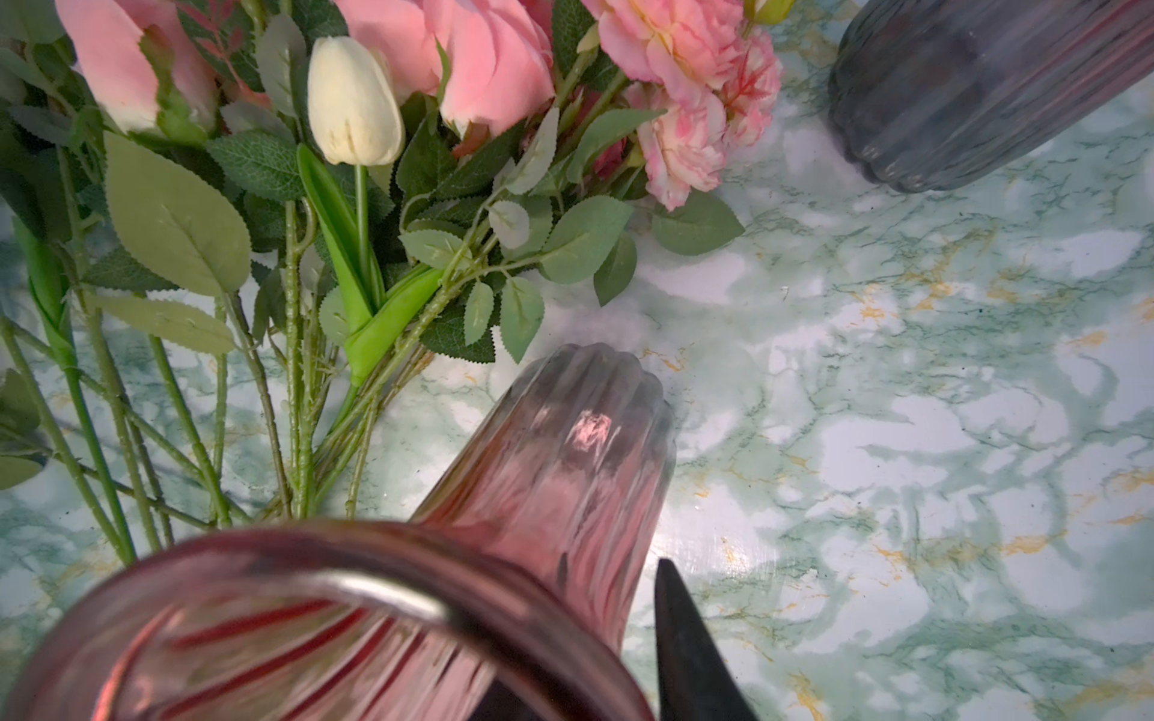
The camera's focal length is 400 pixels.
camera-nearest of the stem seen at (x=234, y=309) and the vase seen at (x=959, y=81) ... The vase.
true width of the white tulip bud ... 1.4 inches.
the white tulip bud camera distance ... 6.4 inches.
